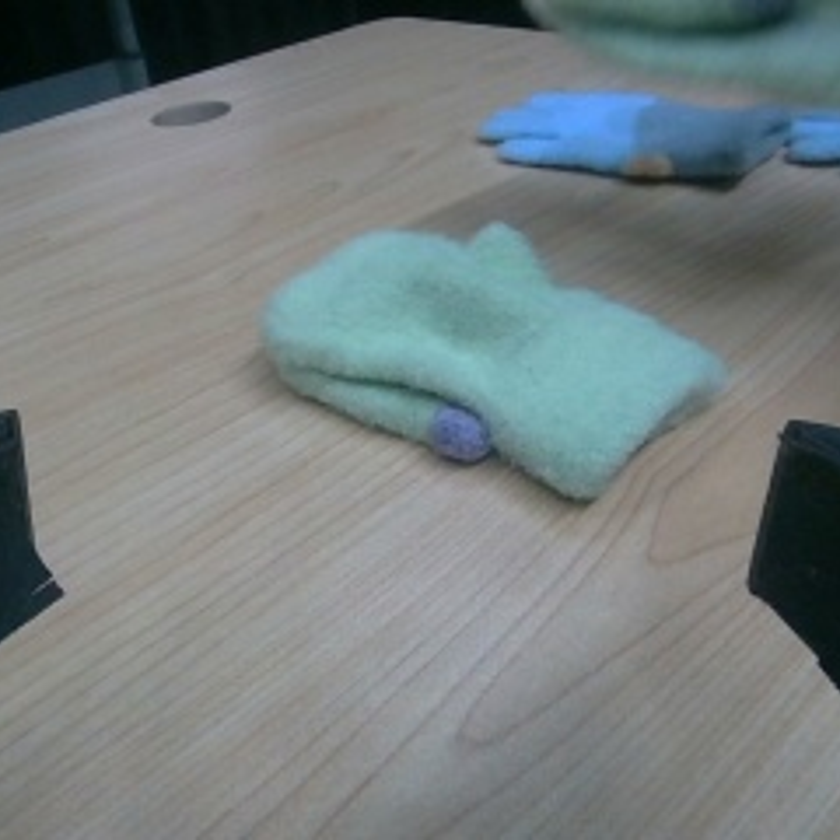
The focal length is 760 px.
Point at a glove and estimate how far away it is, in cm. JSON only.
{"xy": [635, 134], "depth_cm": 32.1}
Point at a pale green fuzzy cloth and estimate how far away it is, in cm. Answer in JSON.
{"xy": [421, 323], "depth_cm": 20.4}
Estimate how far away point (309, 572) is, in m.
0.165
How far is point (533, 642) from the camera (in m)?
0.145
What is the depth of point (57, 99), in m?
1.251
